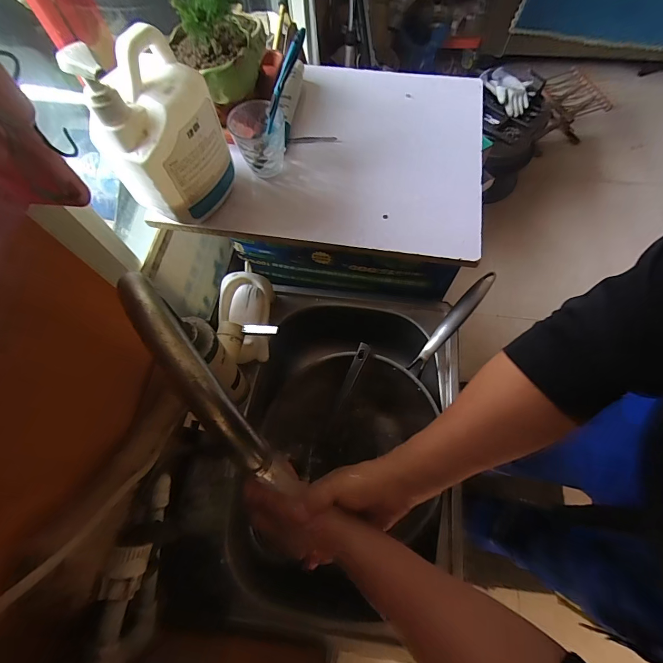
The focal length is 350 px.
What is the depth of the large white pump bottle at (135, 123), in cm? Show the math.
Opposite edges: (120, 35), (200, 222)
Physical span ≈ 25.1 cm
Span in the image = sqrt((200 - 120)^2 + (222 - 35)^2) = 203 px
Depth = focal length * physical span / span in the image = 350 * 25.1 / 203 = 43.3 cm
